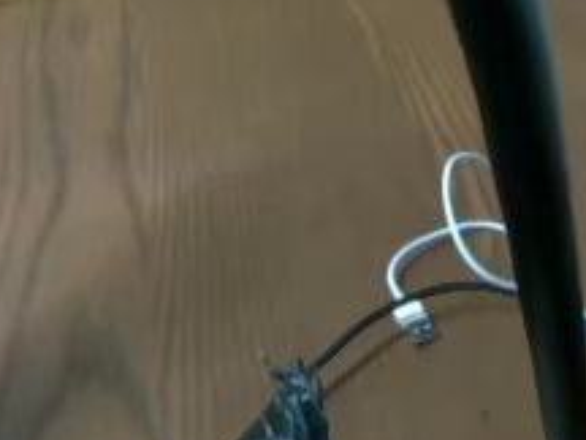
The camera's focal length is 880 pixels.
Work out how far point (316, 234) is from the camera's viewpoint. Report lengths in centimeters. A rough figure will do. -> 53 cm
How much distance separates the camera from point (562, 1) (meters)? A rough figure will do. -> 0.69 m
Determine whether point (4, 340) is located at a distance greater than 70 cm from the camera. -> No
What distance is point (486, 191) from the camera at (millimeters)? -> 525 mm
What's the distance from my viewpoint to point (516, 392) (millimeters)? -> 409 mm
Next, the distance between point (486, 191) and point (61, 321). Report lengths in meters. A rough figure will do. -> 0.25 m
